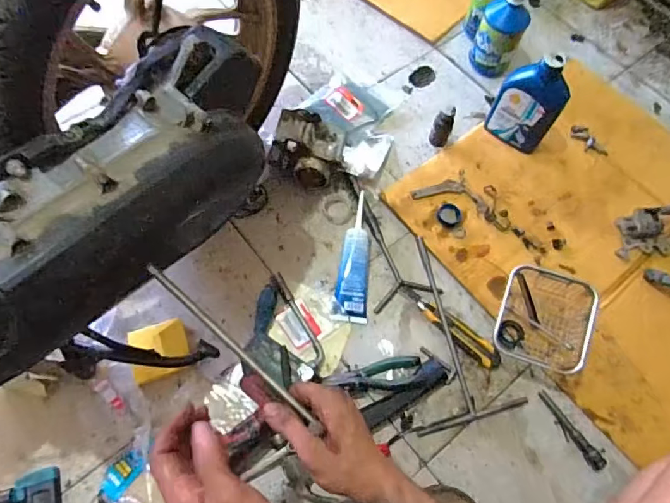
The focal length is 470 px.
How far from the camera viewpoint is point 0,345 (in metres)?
0.429

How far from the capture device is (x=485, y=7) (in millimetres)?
948

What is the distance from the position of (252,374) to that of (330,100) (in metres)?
0.573

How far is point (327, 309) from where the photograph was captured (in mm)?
783

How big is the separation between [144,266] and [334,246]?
0.391 m

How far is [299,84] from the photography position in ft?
3.297

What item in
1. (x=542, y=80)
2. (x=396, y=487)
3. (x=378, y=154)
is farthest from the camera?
(x=378, y=154)

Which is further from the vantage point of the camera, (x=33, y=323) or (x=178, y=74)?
(x=178, y=74)

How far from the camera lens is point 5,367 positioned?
441mm

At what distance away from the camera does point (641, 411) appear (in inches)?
29.55

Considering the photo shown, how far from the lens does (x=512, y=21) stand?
914 millimetres

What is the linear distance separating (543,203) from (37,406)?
943mm

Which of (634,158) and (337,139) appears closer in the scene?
(337,139)

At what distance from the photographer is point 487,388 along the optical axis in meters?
0.752

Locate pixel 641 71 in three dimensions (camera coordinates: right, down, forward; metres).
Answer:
(0.717, -0.420, 1.088)

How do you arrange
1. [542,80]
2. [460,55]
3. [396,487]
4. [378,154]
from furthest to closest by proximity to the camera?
[460,55], [378,154], [542,80], [396,487]

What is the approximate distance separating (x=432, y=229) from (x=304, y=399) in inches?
19.40

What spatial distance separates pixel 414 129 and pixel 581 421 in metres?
0.612

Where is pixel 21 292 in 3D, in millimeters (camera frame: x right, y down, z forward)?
(-287, 38, 426)

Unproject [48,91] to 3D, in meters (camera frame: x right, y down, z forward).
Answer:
(-0.307, -0.172, 0.500)

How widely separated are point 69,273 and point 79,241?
0.113 ft

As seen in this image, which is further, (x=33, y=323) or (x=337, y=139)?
(x=337, y=139)

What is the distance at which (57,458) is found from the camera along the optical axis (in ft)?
2.293
